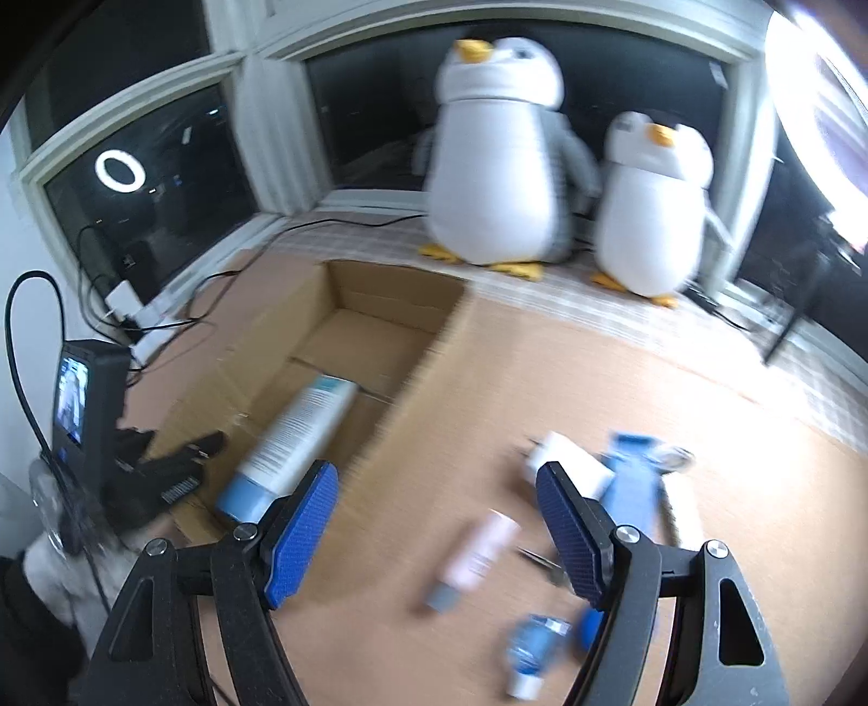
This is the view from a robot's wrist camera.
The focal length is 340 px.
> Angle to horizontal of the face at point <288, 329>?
84°
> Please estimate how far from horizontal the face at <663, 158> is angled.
86°
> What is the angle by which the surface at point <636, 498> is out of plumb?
74°
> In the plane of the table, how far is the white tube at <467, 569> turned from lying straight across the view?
51°
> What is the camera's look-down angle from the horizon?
47°
